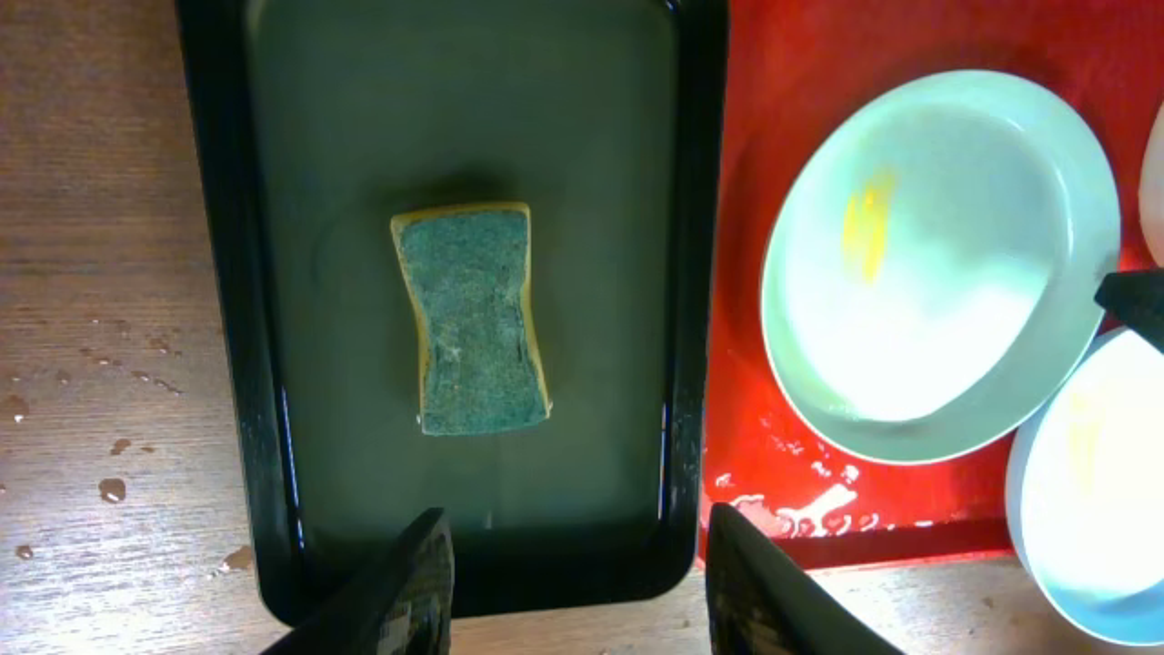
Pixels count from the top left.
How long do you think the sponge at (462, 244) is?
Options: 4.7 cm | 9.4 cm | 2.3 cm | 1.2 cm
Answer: 9.4 cm
